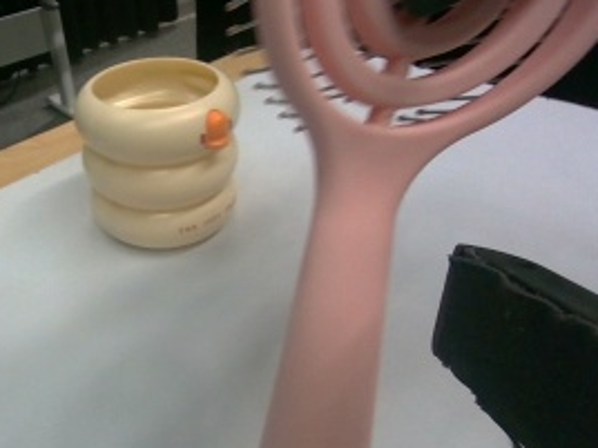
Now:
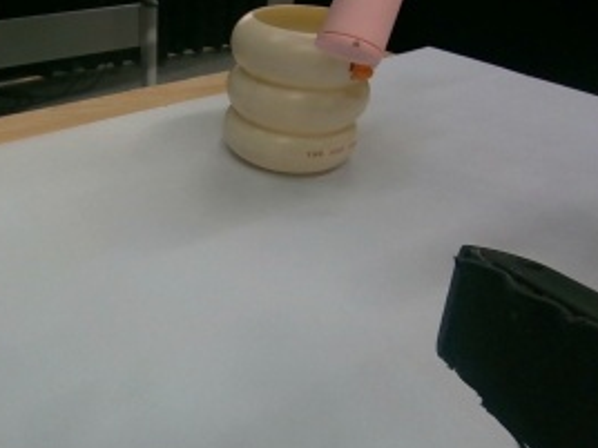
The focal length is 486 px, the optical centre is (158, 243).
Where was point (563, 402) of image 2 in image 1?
on the gripper
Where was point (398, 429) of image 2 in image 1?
out of view
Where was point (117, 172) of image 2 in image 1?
out of view
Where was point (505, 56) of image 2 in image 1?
hidden
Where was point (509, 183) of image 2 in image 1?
[400, 217]
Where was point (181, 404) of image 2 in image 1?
out of view
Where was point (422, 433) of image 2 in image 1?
out of view
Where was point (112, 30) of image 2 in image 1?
[16, 39]
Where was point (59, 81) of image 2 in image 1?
out of view
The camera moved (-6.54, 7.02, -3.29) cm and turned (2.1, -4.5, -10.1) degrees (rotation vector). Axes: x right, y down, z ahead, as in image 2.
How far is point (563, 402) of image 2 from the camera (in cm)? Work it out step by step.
Match in image 1: it moves with the camera, so can't triangulate
Depth by eye ≈ 6.7 cm
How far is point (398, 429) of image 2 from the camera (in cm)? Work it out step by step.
Match in image 1: out of view, so can't triangulate
Depth by eye ≈ 19.9 cm
